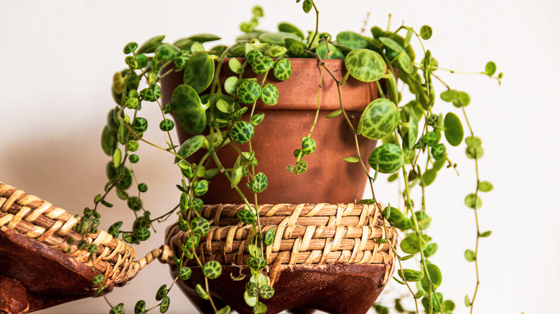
### Where along the depth axis is the green leaf near (189, 110), counting from the camera?
15.1 in

### Report the depth value at the spot at pixel (294, 84).
15.4 in

### Less than 20 in from the camera: is that where the terracotta pot near (291, 136) is? True or false?
true

